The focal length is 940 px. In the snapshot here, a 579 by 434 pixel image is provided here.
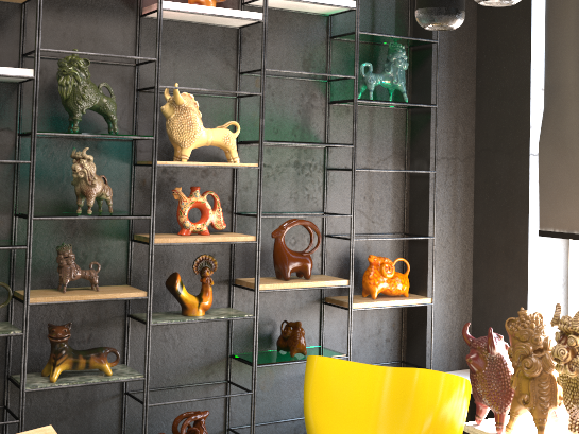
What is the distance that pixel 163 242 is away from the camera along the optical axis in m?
4.12

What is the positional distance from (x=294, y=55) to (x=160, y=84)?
714 millimetres

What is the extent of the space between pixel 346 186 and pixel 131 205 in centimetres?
114

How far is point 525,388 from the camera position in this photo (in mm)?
3737

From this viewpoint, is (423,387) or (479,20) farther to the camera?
(479,20)

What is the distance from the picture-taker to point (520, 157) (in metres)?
4.67

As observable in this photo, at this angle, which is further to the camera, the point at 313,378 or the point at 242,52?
the point at 242,52

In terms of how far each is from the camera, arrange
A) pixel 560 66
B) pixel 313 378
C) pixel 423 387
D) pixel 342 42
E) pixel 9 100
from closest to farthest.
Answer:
pixel 423 387
pixel 313 378
pixel 9 100
pixel 560 66
pixel 342 42

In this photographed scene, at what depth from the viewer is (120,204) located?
14.1ft

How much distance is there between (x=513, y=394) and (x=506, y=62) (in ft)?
5.77

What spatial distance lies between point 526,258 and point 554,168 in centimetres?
49

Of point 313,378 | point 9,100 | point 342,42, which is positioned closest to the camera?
point 313,378

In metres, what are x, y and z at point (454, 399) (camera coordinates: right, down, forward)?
(0.60, 0.66, 3.43)

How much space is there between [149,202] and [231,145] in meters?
0.45

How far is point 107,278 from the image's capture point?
429 centimetres

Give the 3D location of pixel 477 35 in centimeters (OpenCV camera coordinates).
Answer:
(101, -98, 496)

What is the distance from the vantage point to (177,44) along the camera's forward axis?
14.3 feet

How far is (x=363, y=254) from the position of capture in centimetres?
491

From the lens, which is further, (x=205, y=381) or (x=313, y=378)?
(x=205, y=381)

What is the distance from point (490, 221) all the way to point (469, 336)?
3.37 feet

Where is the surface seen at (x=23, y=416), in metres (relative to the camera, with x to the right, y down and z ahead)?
(-1.02, 0.77, 3.89)

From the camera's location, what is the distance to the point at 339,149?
4809 mm

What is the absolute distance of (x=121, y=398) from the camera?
4.36m
